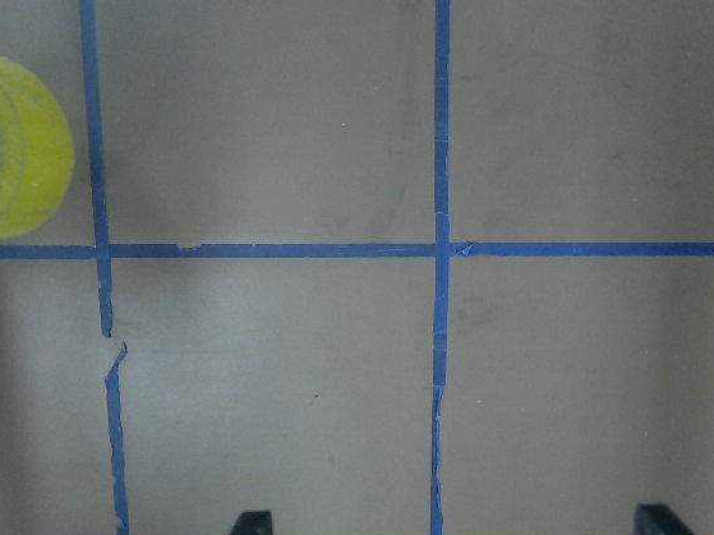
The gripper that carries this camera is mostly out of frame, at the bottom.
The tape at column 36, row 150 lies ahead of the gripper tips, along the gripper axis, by 201 mm.
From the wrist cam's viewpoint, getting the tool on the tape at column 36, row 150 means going up.
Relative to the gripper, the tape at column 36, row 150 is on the left.
